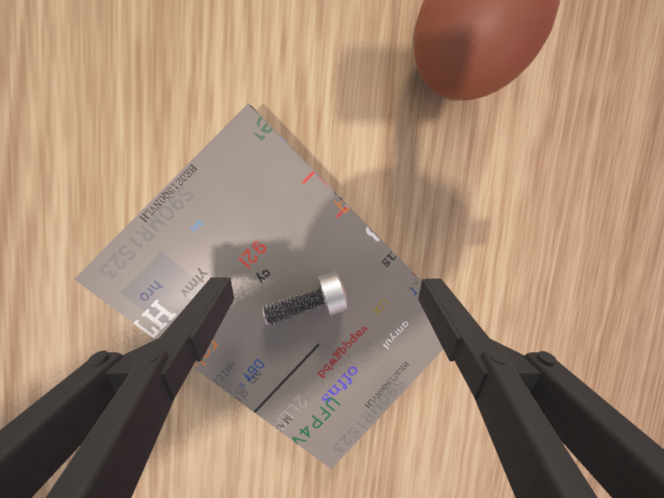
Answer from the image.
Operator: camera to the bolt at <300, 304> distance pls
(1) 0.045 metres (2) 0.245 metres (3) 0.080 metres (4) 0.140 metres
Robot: (4) 0.140 metres
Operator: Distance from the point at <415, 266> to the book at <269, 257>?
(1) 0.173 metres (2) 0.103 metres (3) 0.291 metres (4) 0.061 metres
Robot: (2) 0.103 metres
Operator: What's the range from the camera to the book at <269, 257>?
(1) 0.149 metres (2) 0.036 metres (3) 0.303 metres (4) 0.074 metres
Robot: (1) 0.149 metres
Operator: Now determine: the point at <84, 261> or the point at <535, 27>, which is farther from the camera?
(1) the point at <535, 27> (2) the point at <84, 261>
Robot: (2) the point at <84, 261>
